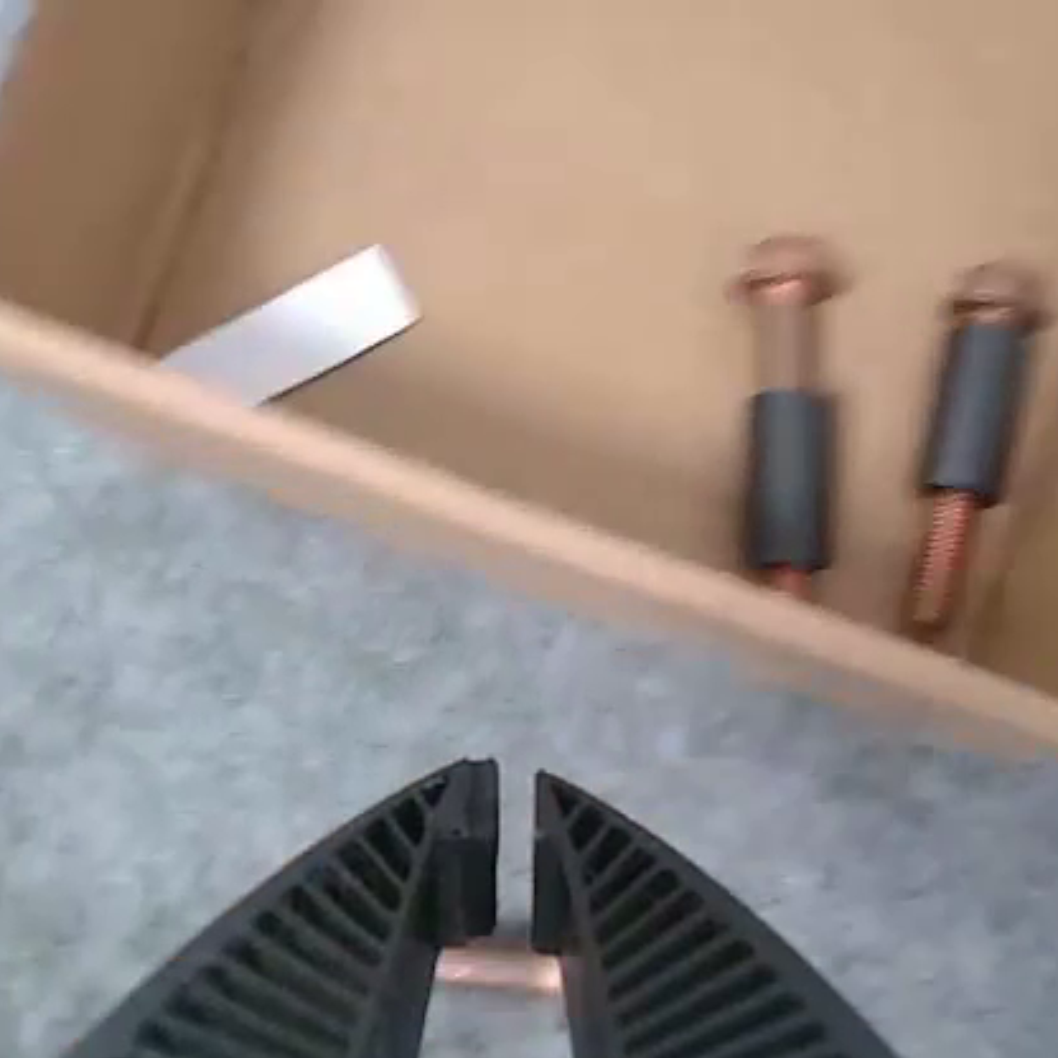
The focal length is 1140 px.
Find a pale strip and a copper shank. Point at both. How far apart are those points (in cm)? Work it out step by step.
Pale strip: at (291, 334), depth ≈ 23.3 cm
Copper shank: at (497, 967), depth ≈ 21.7 cm
Offset across the image ≈ 13.1 cm
Depth offset = 23.3 − 21.7 = 1.6 cm
Straight-line distance = √(offset across the image² + depth offset²) = √(13.1² + 1.6²) = 13.2 cm
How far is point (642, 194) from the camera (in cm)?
24.2
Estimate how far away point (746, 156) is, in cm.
24.5
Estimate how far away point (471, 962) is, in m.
0.217
